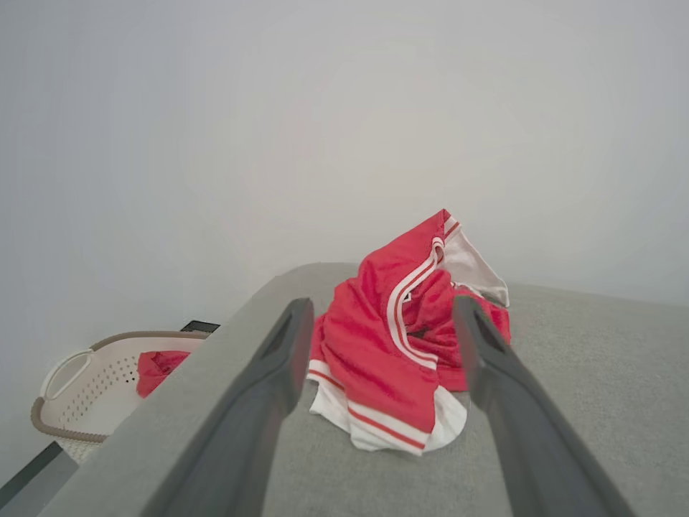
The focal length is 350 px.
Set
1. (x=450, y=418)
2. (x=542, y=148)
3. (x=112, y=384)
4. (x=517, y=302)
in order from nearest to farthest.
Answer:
(x=450, y=418) → (x=517, y=302) → (x=542, y=148) → (x=112, y=384)

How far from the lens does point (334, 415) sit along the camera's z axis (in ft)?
0.94

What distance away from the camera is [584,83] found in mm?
465

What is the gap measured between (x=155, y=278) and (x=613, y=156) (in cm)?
92.7

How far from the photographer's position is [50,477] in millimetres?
631

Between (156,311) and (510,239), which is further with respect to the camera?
(156,311)

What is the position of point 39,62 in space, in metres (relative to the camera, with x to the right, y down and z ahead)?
(-0.506, -0.326, 0.606)

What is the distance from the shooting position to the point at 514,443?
62 mm

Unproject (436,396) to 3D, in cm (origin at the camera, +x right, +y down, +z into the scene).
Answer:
(7.3, 11.0, 27.5)

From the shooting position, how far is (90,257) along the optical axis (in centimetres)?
71.7

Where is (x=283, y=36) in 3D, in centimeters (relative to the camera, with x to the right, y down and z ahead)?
(-9.5, -34.6, 54.9)

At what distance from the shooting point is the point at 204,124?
64.9 centimetres

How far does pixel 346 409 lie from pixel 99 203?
0.69 metres

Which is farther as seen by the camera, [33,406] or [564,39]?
[33,406]

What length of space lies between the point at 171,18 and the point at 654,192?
827mm

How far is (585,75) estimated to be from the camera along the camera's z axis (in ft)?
1.51

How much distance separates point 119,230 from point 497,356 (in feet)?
2.82

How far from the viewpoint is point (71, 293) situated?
68.1cm

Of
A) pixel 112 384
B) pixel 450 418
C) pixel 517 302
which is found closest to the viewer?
pixel 450 418

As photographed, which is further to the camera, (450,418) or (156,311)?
(156,311)

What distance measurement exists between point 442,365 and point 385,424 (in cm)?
8.1

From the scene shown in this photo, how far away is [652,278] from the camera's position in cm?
55.7

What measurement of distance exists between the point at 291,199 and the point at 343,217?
0.342 ft
